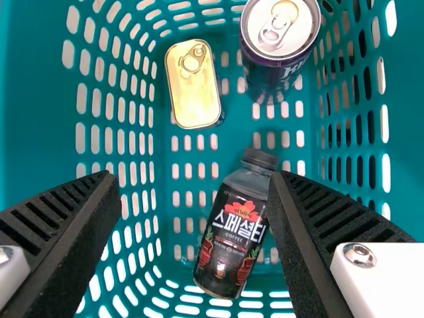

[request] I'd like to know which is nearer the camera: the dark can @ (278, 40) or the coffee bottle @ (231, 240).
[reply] the dark can
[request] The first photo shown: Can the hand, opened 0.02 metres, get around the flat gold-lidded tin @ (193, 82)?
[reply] no
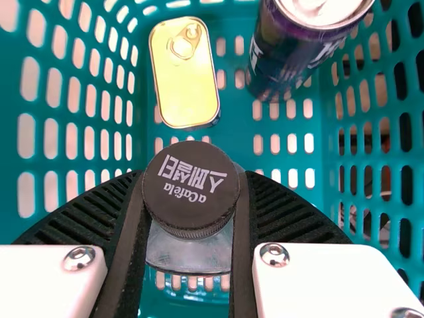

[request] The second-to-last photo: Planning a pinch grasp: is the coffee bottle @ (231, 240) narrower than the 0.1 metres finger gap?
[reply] yes
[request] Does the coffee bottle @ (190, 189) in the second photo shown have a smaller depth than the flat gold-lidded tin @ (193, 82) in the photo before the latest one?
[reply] yes
